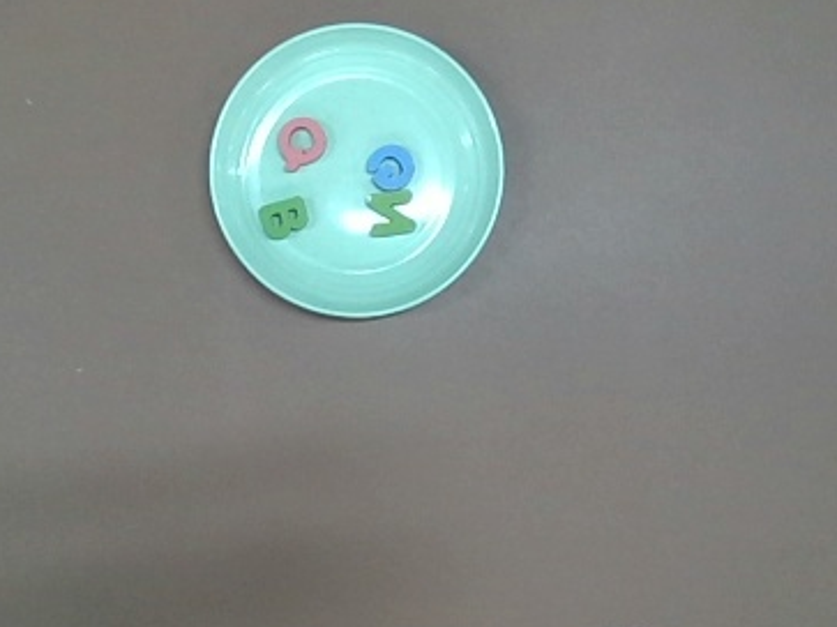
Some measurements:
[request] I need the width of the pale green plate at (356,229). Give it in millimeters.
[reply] Roughly 197 millimeters.
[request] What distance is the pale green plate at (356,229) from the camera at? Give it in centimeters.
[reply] It's roughly 61.6 centimeters from the lens.
